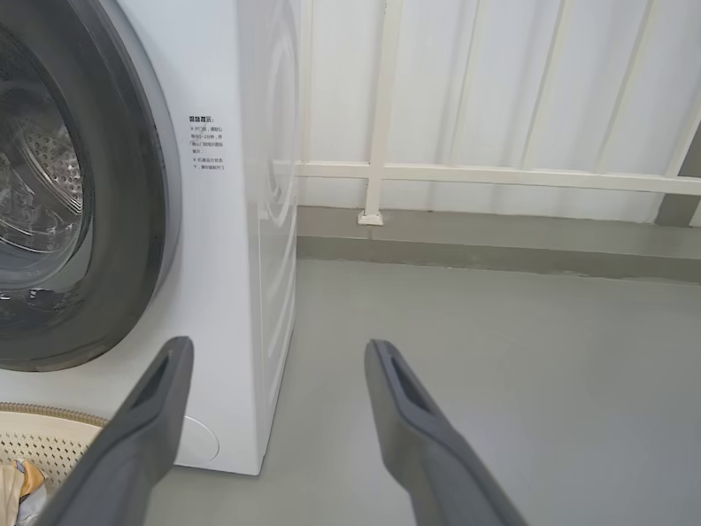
Compute the depth of the white railing near <550, 176> in camera coordinates. (in cm) Digits only.
125.3
Distance from camera: which is greater, the surface at <196, 150> or the surface at <206, 413>?
surface at <206, 413>
Of the surface at <617, 41> and the surface at <219, 119>, which lies nearer to the camera?
surface at <219, 119>
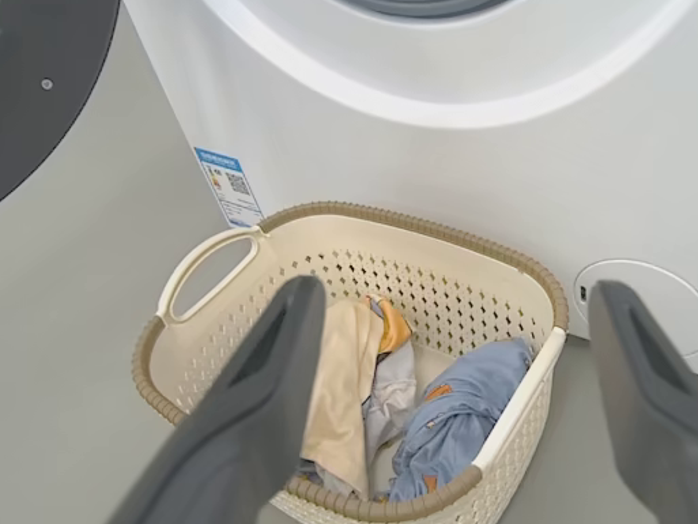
Compute the depth of the surface at <291, 327> in camera coordinates. (in cm) Digits only.
8.8
Distance from camera: which is greater, the surface at <342, 59> or the surface at <280, 339>?
surface at <342, 59>
Of the surface at <487, 170> and the surface at <646, 55>, which lies nearer to the camera?
surface at <646, 55>
